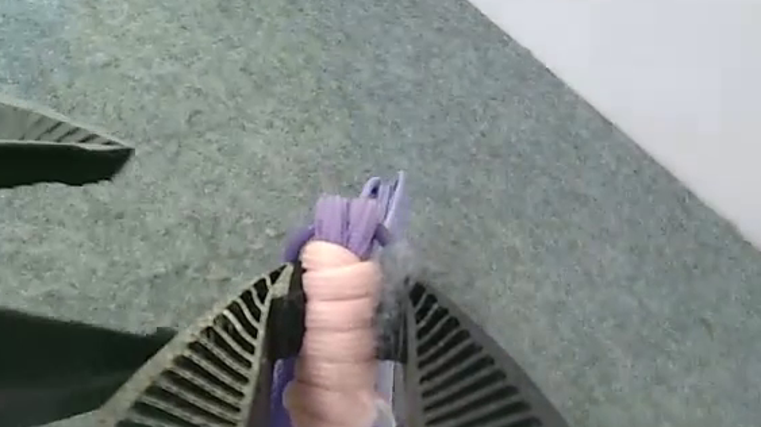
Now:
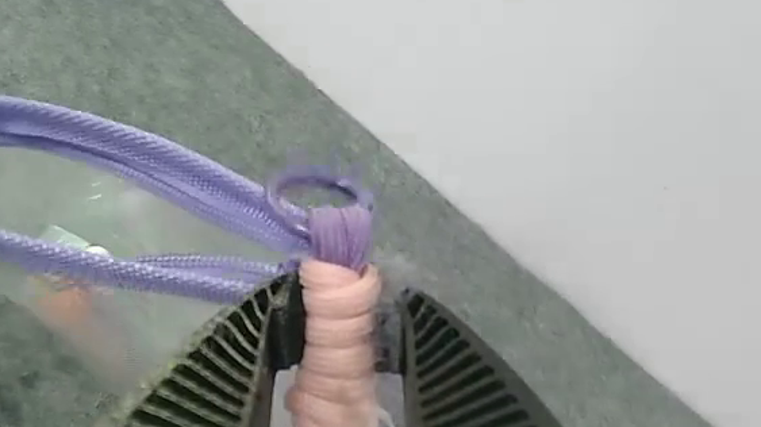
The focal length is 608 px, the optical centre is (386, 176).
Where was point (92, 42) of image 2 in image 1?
[329, 37]
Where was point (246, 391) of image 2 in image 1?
on the gripper
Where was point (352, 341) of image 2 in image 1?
moved
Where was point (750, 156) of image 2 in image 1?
out of view
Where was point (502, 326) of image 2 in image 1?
[752, 341]
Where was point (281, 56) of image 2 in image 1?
[505, 33]
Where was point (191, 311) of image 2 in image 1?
hidden
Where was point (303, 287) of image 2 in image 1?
on the gripper
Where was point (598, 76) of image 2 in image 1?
out of view
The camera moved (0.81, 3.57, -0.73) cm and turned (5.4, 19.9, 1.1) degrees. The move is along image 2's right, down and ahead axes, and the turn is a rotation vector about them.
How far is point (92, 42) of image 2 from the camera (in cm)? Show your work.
Same point in image 1: (329, 37)
Lens distortion: small
Without the rotation = (329, 37) rotated by (-5.4, -19.9, -1.1) degrees = (100, 89)
Disparity in y = 89 - 42 = 47 px
Pixels from centre = 89 - 176 = -87 px
Depth = (focal length * move down - pixels from centre * move ahead) / disparity = (608 * 3.57 - (-87) * (-0.73)) / 47 = (2170.56 - 63.51) / 47 = 2107.05 / 47 = 44.8 cm
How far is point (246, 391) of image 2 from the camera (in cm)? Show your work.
Same point in image 1: it moves with the camera, so can't triangulate
Depth ≈ 9.4 cm
